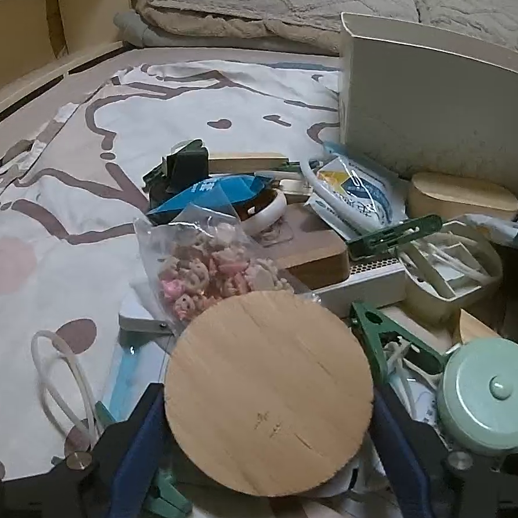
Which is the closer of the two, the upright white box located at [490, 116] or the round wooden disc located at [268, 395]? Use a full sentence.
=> Between the upright white box located at [490, 116] and the round wooden disc located at [268, 395], the lens is nearest to the round wooden disc.
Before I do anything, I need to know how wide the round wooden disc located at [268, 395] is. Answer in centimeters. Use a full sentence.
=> For the round wooden disc located at [268, 395], the width is 6.4 centimeters.
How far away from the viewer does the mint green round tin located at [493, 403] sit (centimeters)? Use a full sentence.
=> The mint green round tin located at [493, 403] lies at roughly 10.8 centimeters from the camera.
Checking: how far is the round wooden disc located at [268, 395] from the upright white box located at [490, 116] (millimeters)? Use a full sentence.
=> The segment joining the round wooden disc located at [268, 395] and the upright white box located at [490, 116] has a length of 224 millimeters.
